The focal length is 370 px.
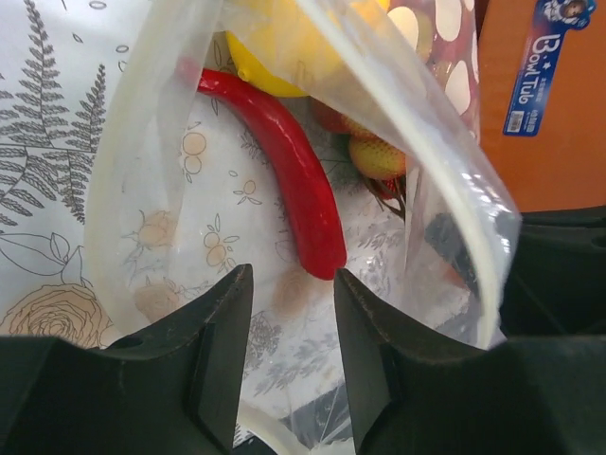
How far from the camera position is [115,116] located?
14.7 centimetres

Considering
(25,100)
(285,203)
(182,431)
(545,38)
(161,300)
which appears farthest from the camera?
(545,38)

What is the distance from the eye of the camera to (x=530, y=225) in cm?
16.9

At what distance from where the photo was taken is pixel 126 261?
0.165m

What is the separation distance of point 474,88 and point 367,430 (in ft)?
0.645

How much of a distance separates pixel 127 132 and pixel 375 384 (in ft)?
0.447

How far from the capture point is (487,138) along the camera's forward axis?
0.341m

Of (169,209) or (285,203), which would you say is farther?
(285,203)

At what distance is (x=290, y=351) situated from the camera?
276mm

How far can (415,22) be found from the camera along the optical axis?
15.6 cm

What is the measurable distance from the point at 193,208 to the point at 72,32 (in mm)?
85

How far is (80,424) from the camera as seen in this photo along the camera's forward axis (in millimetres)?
38

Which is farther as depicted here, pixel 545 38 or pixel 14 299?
pixel 545 38

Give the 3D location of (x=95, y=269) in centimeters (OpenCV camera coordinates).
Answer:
(-8.4, 1.6, 15.5)

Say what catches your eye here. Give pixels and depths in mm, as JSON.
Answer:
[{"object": "chili", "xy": [294, 190], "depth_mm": 210}]

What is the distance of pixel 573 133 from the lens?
29.4 cm

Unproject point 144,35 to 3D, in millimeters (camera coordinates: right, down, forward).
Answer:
(-61, -78, 147)

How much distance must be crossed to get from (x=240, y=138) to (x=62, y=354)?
0.564 ft
